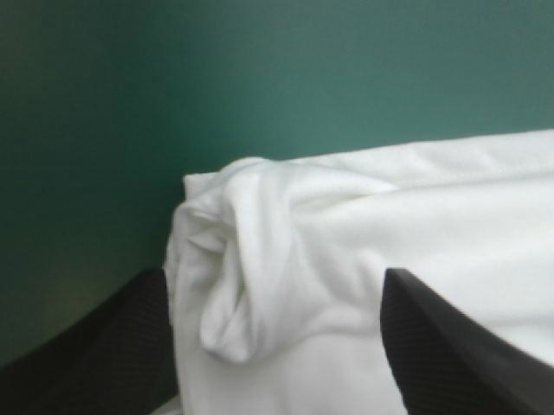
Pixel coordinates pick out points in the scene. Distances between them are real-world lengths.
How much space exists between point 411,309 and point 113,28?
14.9 centimetres

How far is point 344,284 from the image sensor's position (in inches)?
6.56

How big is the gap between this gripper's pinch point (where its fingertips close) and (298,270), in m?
0.04

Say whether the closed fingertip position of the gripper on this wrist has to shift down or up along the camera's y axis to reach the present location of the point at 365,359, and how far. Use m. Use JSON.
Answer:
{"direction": "down", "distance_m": 0.037}

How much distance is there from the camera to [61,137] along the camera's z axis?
170 mm

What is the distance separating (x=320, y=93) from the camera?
0.17 meters

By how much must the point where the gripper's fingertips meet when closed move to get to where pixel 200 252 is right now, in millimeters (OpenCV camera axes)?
(-29, -6, 43)

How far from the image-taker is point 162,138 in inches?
6.73

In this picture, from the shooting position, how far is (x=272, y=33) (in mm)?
167

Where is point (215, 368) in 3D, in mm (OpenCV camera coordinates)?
(-23, 71, 168)

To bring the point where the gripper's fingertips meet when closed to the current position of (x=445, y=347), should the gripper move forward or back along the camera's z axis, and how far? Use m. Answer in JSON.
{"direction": "back", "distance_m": 0.039}

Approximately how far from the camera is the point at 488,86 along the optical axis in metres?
0.17

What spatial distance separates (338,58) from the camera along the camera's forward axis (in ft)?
0.55

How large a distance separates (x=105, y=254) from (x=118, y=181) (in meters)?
0.03

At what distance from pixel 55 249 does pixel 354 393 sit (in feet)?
0.43

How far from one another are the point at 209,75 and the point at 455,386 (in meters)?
0.14

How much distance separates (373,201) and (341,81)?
4.8cm

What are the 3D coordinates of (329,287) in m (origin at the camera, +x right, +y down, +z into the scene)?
(0.022, 0.040, 0.168)

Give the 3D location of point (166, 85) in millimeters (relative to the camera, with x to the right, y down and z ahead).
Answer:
(-42, -40, 171)

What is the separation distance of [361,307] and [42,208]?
0.431 ft

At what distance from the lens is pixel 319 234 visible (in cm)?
16.3

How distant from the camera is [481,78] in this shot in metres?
0.17
